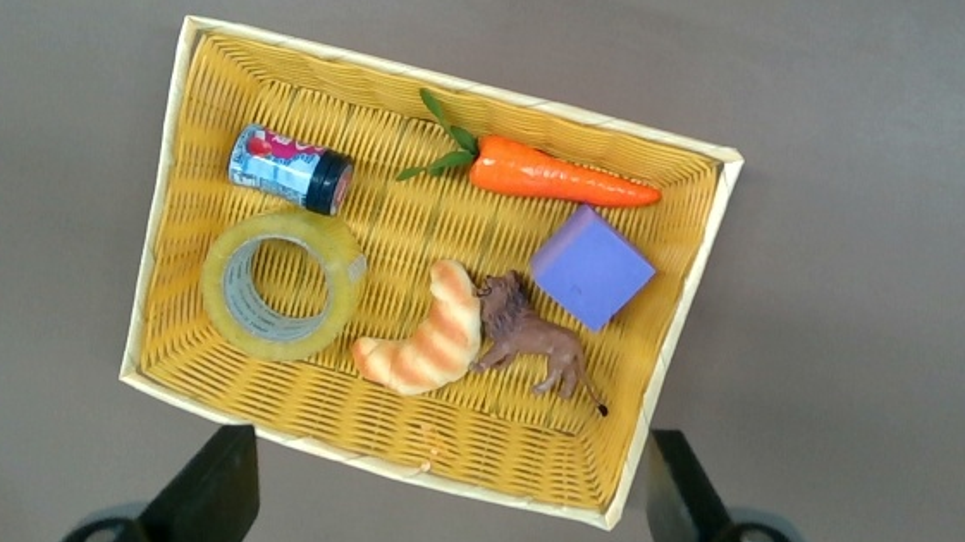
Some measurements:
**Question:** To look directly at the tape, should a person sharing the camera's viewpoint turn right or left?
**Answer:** Left.

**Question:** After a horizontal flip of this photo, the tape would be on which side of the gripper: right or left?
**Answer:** Right.

